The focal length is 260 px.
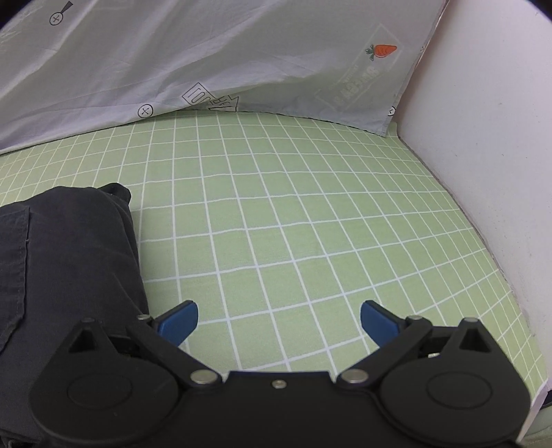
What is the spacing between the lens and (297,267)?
10.47 inches

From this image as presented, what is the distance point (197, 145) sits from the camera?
1.172 ft

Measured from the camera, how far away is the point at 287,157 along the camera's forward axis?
380 millimetres

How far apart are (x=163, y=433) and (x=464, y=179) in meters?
0.547

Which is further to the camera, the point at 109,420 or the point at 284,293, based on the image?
the point at 284,293

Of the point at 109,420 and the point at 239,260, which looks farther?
the point at 239,260

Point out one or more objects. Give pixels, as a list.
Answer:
- trousers [61, 268]

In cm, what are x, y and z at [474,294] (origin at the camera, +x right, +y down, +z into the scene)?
(28.1, 8.0, 29.3)

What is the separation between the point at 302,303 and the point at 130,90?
0.449m

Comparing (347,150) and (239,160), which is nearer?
(239,160)

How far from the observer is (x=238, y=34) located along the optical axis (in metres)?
0.312

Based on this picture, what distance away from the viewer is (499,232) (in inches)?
13.35

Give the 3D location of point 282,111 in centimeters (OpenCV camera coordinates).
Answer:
(0.0, -25.4, 46.5)

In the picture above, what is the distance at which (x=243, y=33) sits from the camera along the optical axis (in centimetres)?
31.1

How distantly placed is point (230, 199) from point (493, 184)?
1.455 feet

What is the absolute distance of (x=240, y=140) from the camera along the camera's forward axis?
387 millimetres

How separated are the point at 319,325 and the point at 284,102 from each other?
16.27 inches

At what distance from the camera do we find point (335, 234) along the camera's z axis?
0.999ft
